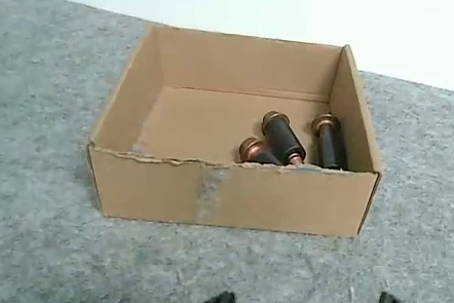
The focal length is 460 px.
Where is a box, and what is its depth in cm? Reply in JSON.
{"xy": [230, 192], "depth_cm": 24.5}
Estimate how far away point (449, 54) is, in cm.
40.5
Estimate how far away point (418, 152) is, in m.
0.344
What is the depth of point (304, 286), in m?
0.245
